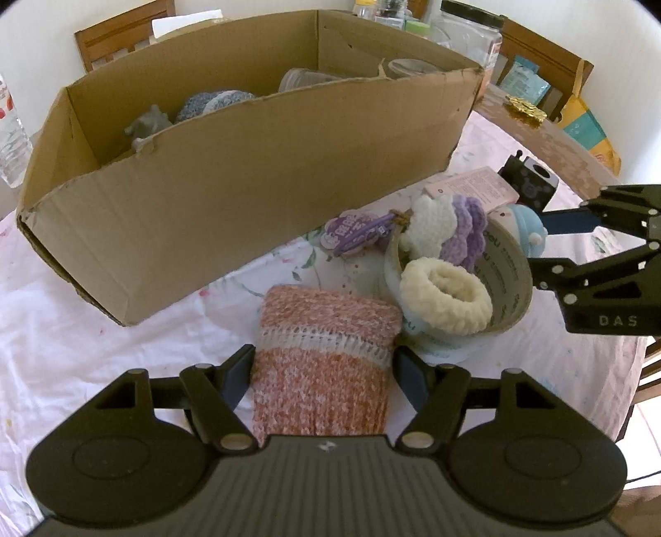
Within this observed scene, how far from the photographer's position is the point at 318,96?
11.7cm

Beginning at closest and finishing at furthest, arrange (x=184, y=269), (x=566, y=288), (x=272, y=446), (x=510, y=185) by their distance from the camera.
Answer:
1. (x=272, y=446)
2. (x=566, y=288)
3. (x=184, y=269)
4. (x=510, y=185)

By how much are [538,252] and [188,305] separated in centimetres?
22.6

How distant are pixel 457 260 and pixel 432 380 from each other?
0.065 m

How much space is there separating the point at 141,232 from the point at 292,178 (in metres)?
0.079

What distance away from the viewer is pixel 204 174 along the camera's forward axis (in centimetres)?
11.9

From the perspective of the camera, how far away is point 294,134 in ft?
0.424

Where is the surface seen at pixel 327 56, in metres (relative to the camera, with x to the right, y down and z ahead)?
(0.006, -0.261, 0.294)

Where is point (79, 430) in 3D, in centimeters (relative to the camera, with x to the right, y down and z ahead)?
(-5.7, 3.5, 5.0)

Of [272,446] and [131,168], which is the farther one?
[131,168]

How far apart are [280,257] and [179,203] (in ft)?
0.277

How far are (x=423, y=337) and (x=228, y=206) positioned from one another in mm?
110

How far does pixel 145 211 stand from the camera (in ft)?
0.376

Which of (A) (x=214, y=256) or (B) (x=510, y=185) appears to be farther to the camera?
(B) (x=510, y=185)

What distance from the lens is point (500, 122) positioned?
331mm

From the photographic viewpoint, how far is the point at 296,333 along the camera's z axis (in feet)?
0.447

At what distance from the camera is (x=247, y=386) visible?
0.430 feet

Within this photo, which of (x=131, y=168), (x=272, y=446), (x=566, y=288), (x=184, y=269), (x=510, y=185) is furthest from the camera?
(x=510, y=185)

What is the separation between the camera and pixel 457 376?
0.091 m

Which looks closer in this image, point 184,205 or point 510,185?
point 184,205

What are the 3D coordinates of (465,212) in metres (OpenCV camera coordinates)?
(0.069, -0.033, 0.135)

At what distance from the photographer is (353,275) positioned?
0.192 metres

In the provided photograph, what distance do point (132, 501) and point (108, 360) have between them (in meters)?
0.155
